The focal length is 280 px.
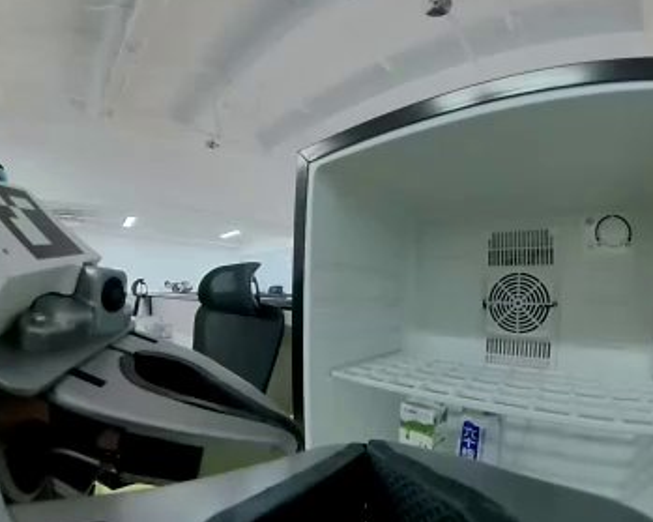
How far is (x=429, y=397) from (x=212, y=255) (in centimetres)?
474.9

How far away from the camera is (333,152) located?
0.982ft

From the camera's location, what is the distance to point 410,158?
27.0cm

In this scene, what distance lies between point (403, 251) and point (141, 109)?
477.7 cm

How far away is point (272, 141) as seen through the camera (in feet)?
13.042

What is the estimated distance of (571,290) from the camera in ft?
0.898

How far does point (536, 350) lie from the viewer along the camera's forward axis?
29.5cm

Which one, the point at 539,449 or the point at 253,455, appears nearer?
the point at 253,455

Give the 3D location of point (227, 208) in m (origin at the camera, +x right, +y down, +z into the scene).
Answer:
(-1.521, -0.814, 4.336)

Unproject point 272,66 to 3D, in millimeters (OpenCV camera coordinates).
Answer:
(-673, -2256, 3042)

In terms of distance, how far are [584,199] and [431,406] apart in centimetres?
31.7

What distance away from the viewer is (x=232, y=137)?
3.987 meters

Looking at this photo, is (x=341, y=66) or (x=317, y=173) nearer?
(x=317, y=173)

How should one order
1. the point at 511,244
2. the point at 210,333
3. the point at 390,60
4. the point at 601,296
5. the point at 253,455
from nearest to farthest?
the point at 253,455
the point at 601,296
the point at 511,244
the point at 210,333
the point at 390,60

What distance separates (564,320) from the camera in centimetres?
27.5

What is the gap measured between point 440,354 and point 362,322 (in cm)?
14.5

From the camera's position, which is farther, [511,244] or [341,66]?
[341,66]

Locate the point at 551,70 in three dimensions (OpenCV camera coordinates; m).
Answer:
(0.153, -0.145, 0.149)

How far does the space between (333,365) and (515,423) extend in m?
0.267

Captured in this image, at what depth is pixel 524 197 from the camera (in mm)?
301

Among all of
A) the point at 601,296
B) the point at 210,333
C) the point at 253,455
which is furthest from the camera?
the point at 210,333

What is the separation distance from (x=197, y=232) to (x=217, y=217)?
38.9 cm

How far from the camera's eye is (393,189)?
0.349m
